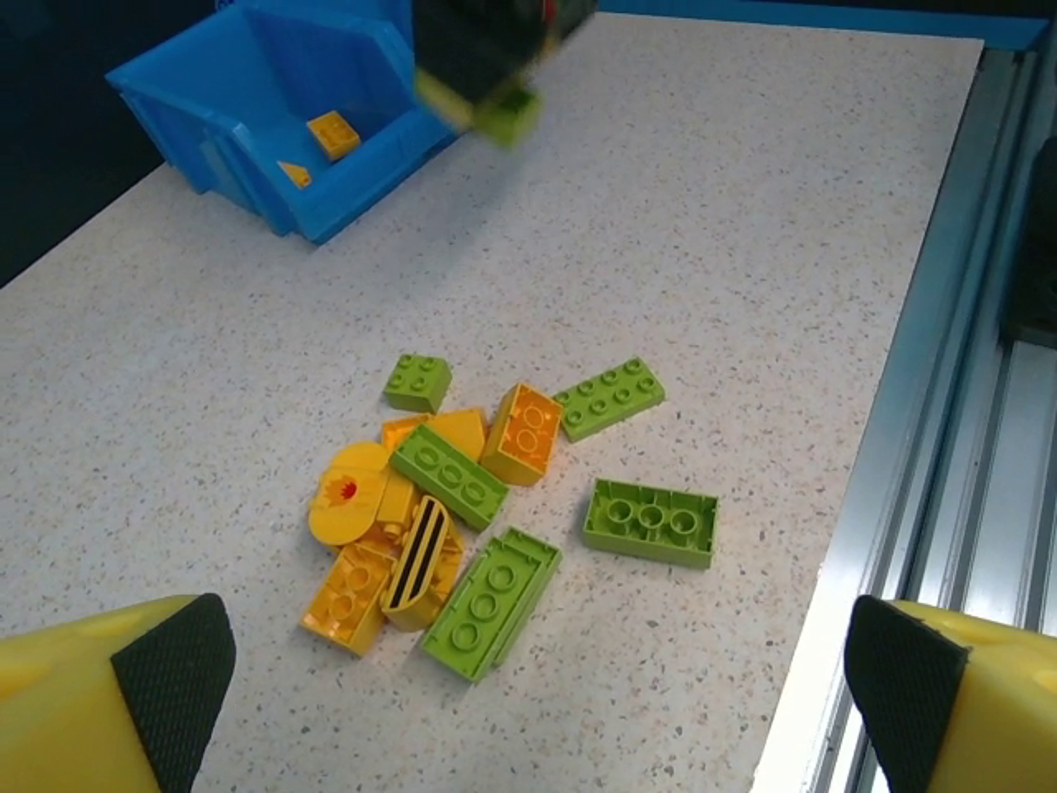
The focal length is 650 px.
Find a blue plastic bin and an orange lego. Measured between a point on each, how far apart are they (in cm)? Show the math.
Blue plastic bin: at (210, 86), depth ~ 60.7 cm
Orange lego: at (519, 446), depth ~ 35.5 cm
Gap across the image ~ 43.9 cm
Depth gap = 60.7 - 35.5 = 25.2 cm
Straight-line distance = sqrt(gap across the image**2 + depth gap**2) = sqrt(43.9**2 + 25.2**2) = 50.6 cm
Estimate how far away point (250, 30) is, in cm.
61.2
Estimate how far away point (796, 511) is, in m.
0.33
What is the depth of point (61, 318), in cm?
53.9
